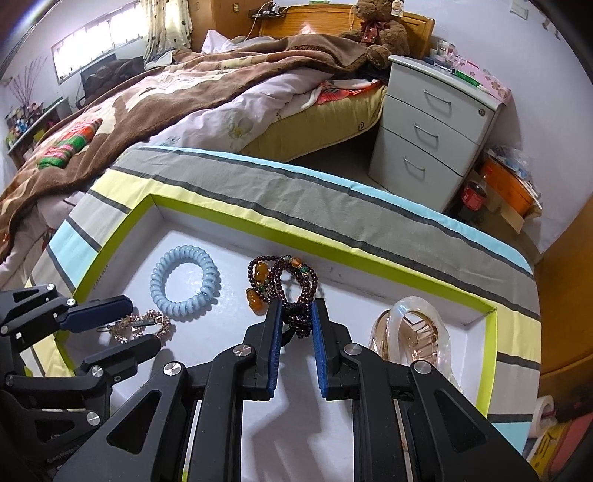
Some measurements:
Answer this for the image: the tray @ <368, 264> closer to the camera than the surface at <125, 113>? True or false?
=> True
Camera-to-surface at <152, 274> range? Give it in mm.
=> About 142 mm from the camera.
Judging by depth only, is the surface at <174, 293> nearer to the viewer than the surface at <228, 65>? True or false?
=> True
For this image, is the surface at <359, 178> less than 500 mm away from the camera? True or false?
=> False
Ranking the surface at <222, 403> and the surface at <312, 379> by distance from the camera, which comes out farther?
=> The more distant is the surface at <312, 379>.
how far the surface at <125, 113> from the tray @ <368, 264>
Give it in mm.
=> Around 885 mm, point to point.
